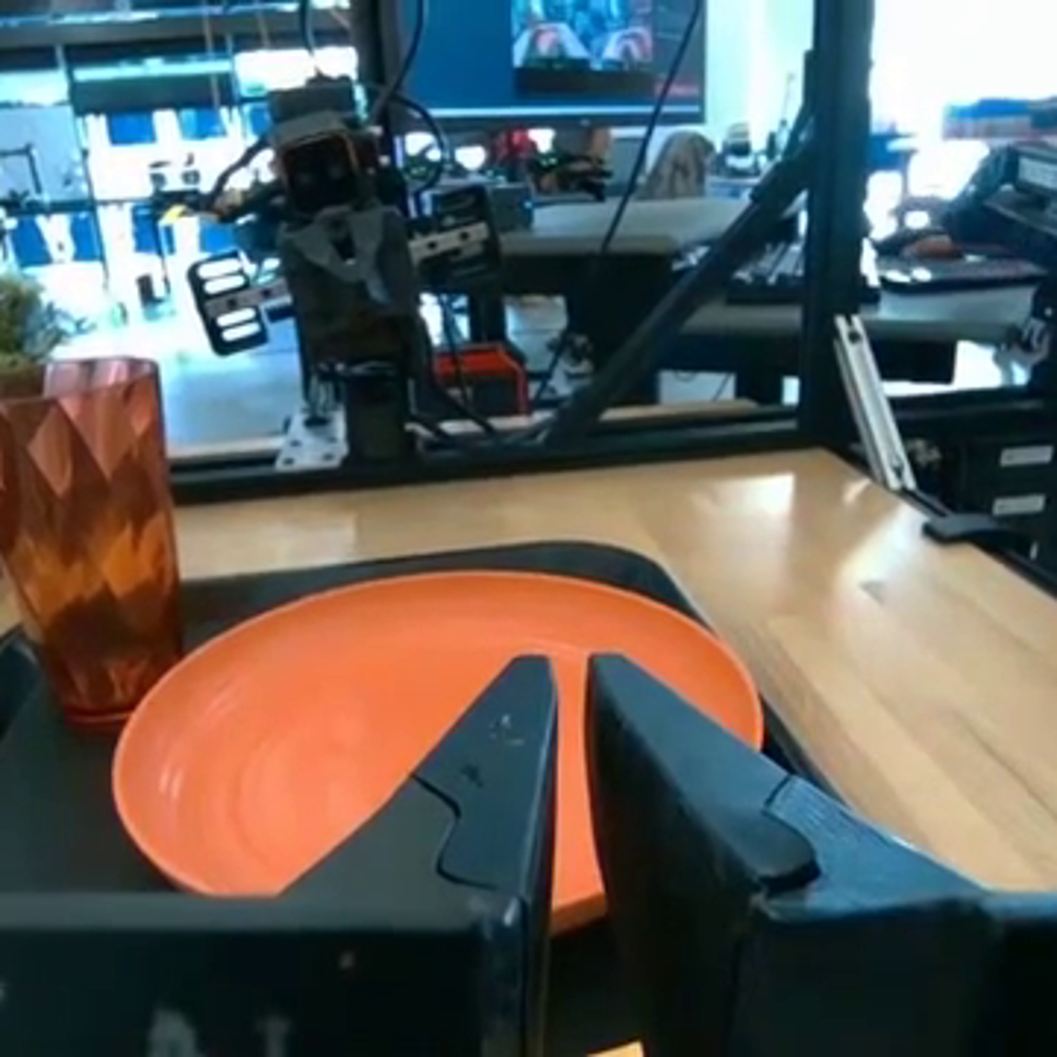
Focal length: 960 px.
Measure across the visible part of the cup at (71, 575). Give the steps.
Physical span ≈ 17.2 cm
Opposite edges: (45, 366), (90, 727)
Apparent span = √((90 - 45)² + (727 - 366)²) = 364 px
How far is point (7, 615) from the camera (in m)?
0.571
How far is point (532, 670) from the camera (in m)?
0.097
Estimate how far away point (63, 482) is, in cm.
40.3
